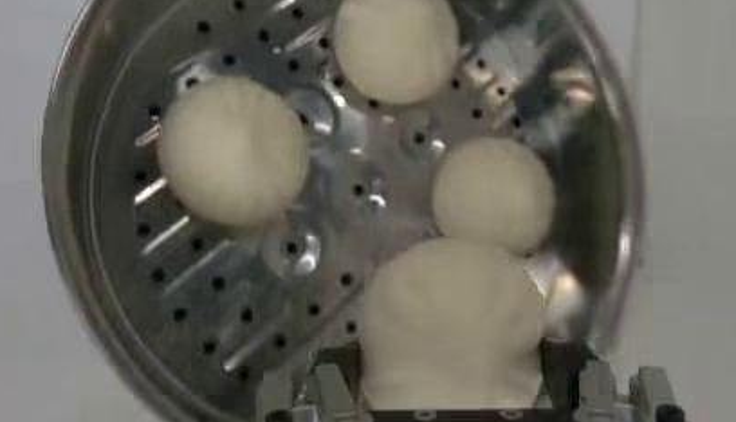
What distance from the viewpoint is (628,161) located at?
1.107 ft

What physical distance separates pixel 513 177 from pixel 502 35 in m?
0.099

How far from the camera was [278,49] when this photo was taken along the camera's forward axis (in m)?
0.352

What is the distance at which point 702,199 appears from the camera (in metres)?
0.560

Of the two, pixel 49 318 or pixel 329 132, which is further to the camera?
pixel 49 318

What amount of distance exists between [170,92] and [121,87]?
0.078ft

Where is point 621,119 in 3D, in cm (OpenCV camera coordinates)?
(15.0, -5.4, 33.8)

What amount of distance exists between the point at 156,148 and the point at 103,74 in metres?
0.047

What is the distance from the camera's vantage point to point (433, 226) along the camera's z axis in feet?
1.193

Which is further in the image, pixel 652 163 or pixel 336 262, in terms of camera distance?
pixel 652 163

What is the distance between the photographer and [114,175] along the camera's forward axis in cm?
31.6

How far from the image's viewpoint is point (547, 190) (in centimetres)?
34.4

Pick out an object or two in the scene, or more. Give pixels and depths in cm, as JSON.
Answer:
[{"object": "steamer", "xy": [116, 74], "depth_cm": 31.8}]

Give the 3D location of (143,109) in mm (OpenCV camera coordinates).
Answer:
(-117, -54, 326)

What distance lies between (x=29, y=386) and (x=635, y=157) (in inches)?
16.76

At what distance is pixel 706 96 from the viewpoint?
1.903 ft

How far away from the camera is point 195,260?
1.062ft

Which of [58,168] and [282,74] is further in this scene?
[282,74]
